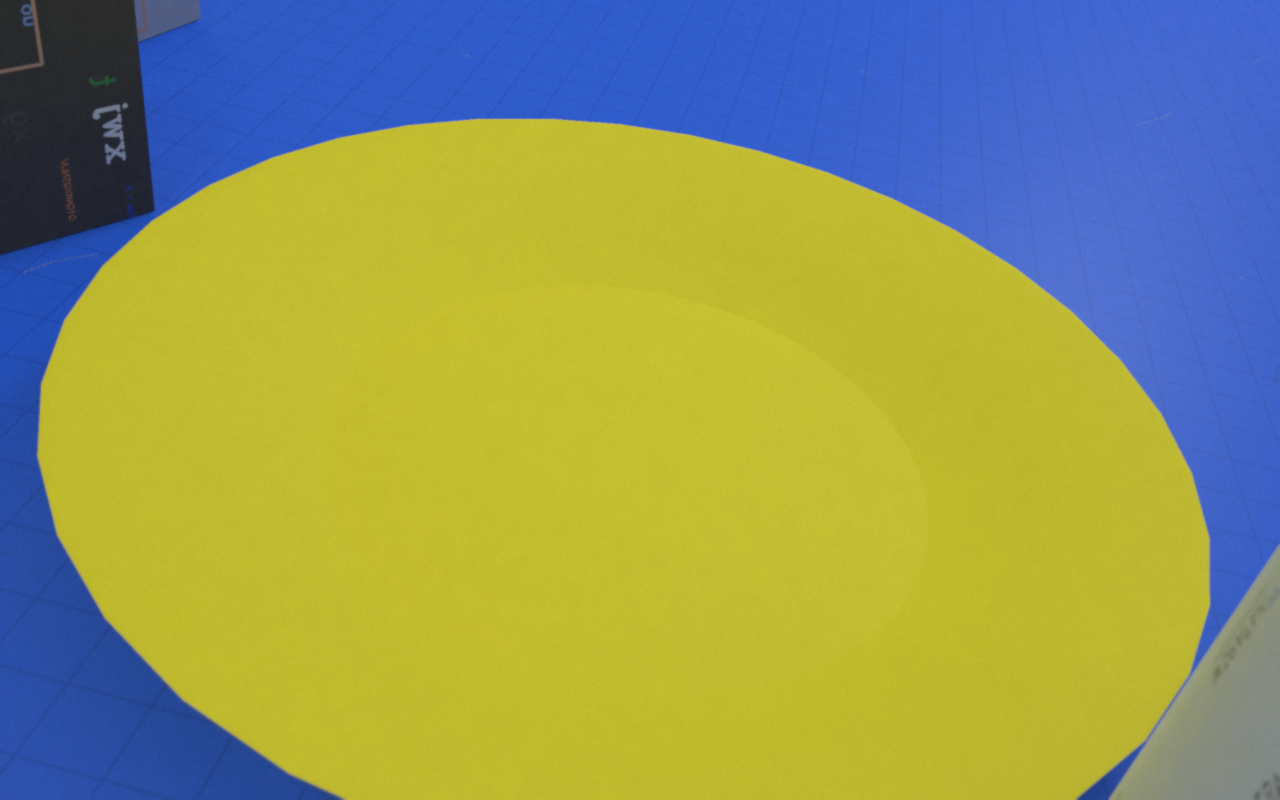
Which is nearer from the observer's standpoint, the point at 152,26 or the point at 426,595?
the point at 426,595

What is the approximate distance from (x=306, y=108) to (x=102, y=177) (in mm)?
83

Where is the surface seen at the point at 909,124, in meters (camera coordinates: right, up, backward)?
(0.091, 0.093, -0.410)

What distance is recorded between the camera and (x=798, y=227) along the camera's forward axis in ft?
1.003

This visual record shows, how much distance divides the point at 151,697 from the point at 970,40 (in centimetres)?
40.9

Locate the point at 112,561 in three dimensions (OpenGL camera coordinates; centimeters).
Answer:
(-7.7, -2.4, -17.8)

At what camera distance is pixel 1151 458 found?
0.240 metres

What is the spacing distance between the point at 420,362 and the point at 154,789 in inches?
4.22

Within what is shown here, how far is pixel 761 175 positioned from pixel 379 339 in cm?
11.0

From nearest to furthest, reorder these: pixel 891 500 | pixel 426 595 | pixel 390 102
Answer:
pixel 426 595
pixel 891 500
pixel 390 102

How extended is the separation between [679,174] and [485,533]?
128 millimetres

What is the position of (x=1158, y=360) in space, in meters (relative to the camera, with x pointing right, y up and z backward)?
(0.134, 0.010, -0.315)

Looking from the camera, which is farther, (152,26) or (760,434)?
(152,26)

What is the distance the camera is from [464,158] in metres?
0.299

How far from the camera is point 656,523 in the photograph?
0.231m

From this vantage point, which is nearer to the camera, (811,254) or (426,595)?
(426,595)

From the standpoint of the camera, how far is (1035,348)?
0.272m

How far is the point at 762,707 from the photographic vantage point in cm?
19.8

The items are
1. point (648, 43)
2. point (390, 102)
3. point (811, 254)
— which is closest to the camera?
point (811, 254)

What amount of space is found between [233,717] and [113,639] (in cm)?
4.9

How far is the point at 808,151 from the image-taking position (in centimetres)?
38.1

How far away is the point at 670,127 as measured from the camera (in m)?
0.379

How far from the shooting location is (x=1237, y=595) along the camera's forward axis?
0.247 m
